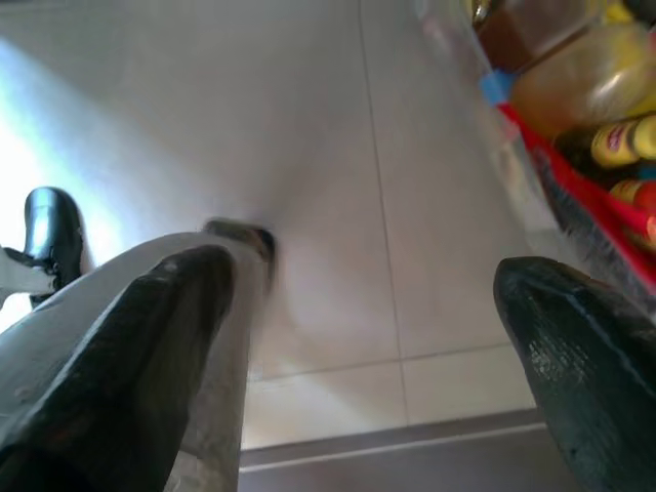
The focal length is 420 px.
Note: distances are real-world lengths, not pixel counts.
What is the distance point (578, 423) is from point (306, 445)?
71.9cm

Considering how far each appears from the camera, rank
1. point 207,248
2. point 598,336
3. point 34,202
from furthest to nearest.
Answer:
point 34,202, point 207,248, point 598,336

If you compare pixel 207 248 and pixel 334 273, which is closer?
pixel 207 248

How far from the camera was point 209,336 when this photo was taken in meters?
0.090

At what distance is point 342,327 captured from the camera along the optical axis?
2.219 ft

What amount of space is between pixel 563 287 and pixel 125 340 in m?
0.075

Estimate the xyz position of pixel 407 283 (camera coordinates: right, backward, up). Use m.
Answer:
(0.128, -0.672, -0.069)

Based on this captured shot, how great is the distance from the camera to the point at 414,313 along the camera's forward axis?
682mm

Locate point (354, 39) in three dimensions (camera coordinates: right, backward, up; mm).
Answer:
(38, -615, 302)

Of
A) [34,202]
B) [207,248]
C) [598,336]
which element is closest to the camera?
[598,336]

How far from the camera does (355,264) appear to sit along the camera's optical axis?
660mm

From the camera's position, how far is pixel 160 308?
0.068 m

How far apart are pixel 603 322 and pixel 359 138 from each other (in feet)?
1.946

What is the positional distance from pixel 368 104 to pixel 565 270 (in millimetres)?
588

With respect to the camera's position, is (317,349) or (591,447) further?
(317,349)

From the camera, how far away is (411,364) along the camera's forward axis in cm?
69.4

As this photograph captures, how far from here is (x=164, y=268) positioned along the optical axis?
0.267 feet

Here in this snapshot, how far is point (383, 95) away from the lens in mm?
625

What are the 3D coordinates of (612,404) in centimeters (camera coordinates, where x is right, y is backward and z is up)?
(4.3, -6.2, -2.5)

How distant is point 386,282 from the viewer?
2.191 feet

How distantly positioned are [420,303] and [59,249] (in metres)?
0.557

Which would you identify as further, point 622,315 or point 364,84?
point 364,84
